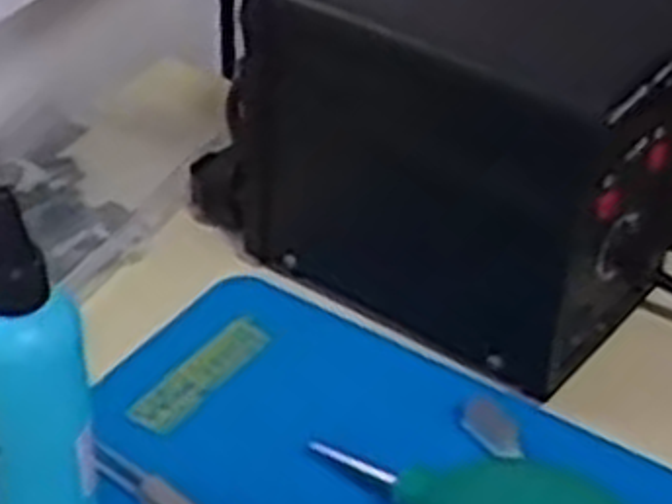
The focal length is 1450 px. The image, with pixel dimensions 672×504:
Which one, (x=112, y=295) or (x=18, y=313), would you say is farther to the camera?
(x=112, y=295)

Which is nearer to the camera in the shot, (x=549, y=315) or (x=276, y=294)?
(x=549, y=315)

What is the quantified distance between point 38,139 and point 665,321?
12.92 inches

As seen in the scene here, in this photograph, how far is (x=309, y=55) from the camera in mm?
548

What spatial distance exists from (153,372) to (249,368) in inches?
1.49

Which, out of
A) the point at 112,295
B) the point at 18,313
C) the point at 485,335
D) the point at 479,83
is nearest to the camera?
the point at 18,313

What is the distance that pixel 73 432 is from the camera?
0.48m

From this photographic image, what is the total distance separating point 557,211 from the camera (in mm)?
525

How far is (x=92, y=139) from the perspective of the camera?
703 millimetres

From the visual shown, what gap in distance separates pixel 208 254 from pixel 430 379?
0.13 meters

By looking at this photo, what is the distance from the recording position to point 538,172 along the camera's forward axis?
518mm

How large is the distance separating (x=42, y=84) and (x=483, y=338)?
29.0 centimetres

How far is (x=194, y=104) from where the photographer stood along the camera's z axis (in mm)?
707

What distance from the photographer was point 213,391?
563 mm

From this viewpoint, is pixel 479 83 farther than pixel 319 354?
No

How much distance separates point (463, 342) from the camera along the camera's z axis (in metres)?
0.57

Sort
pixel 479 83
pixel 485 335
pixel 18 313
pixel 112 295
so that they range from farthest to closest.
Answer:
pixel 112 295
pixel 485 335
pixel 479 83
pixel 18 313

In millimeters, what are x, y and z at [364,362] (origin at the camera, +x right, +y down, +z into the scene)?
(11, 44, 581)

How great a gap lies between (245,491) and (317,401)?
0.174 feet

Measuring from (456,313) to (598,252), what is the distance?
61 mm

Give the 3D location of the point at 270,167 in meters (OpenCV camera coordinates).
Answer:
(-0.027, -0.035, 0.593)

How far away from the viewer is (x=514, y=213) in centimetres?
53.4

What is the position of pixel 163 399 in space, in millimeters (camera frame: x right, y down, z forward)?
(-67, 57, 557)
